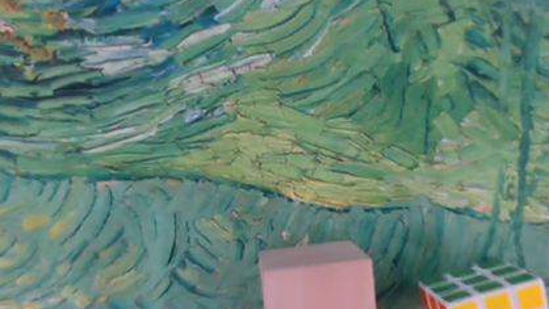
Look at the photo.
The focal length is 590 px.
Input: Checking: how far is point (x=302, y=308) from my camera right now? Round it. Answer in a sentence.
Output: The z-distance from the camera to point (x=302, y=308) is 31 centimeters.
Input: For this image, determine the depth of point (x=465, y=209). Round it. Answer in a sentence.
Output: The camera is separated from point (x=465, y=209) by 37 centimeters.
Input: Tell me the distance from the viewpoint to point (x=434, y=250). Round it. Answer in a sentence.
Output: From where the picture was taken, point (x=434, y=250) is about 37 centimeters away.
